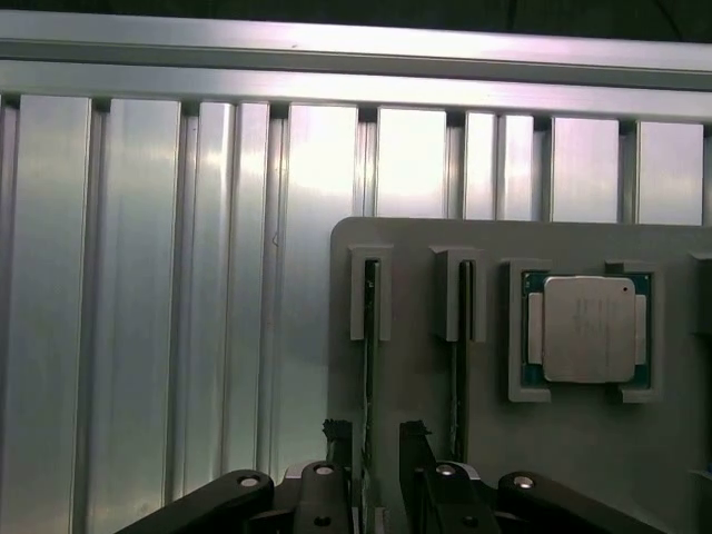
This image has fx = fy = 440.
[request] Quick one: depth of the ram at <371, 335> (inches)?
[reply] 6.5 inches
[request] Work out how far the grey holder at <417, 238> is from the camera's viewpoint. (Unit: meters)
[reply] 0.189 meters
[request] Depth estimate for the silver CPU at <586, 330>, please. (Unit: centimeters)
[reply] 17.5 centimeters
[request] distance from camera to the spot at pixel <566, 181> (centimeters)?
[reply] 19.8 centimeters
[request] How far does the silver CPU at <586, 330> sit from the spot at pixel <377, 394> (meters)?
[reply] 0.089 meters
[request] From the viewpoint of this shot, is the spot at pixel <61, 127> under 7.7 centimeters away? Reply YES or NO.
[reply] NO
